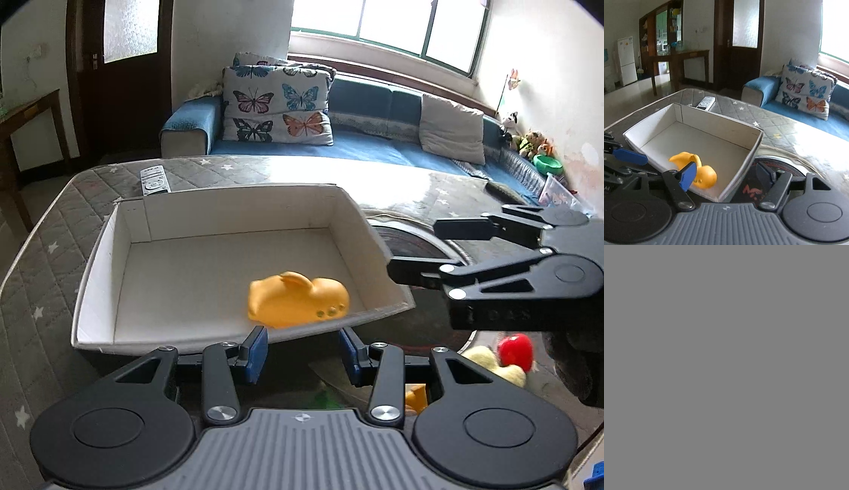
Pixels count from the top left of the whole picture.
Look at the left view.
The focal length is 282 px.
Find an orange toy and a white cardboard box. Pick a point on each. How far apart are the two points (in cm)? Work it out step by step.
Orange toy: at (298, 300), depth ≈ 24.2 cm
White cardboard box: at (94, 271), depth ≈ 20.3 cm
Difference across the image ≈ 18.7 cm
Depth difference = 24.2 - 20.3 = 3.9 cm
Total distance = sqrt(difference across the image^2 + depth difference^2) = sqrt(18.7^2 + 3.9^2) = 19.1 cm
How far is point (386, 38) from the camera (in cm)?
190.7
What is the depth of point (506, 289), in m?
0.104
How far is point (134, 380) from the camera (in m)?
0.073
